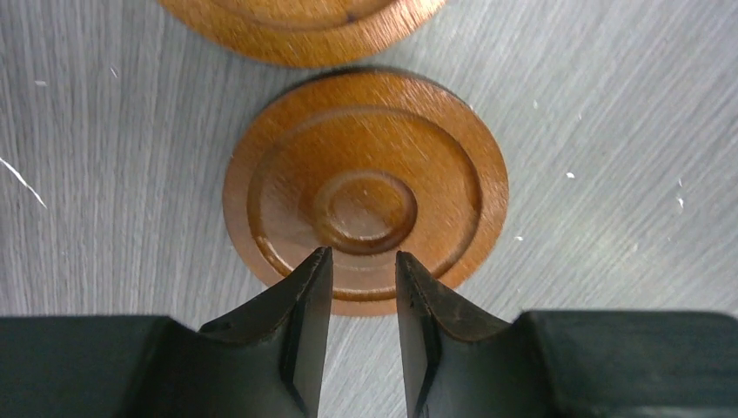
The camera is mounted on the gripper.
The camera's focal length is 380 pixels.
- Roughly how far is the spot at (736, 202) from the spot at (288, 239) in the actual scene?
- About 19.8 cm apart.
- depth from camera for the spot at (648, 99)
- Its depth is about 13.8 cm.
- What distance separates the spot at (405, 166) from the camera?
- The depth is 13.8 cm.
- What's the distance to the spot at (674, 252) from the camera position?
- Looks like 18.0 cm.
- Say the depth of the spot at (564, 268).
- 18.2 cm from the camera.
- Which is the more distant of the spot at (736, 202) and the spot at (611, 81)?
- It's the spot at (736, 202).
